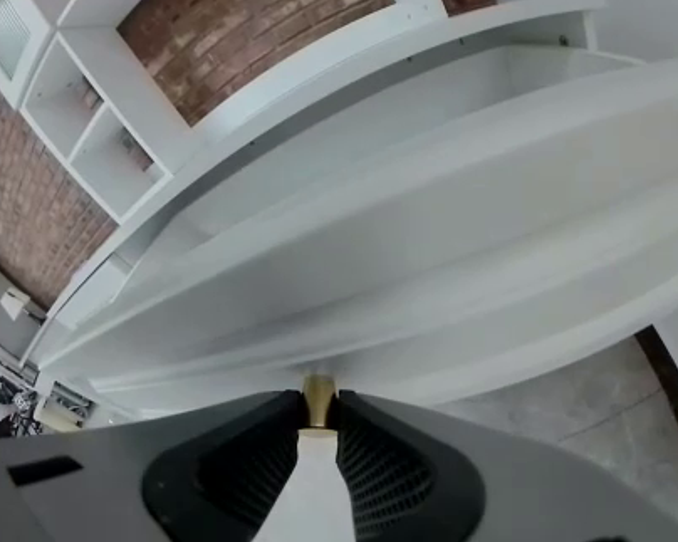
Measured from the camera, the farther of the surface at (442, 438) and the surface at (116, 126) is the surface at (116, 126).
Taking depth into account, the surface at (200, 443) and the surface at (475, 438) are 0.082m apart.
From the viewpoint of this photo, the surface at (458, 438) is 0.066m away.
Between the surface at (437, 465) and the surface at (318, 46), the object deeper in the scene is the surface at (318, 46).
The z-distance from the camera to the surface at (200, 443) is 0.058m.
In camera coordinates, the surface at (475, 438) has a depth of 0.066m.
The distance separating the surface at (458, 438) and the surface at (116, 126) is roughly 1.019m.
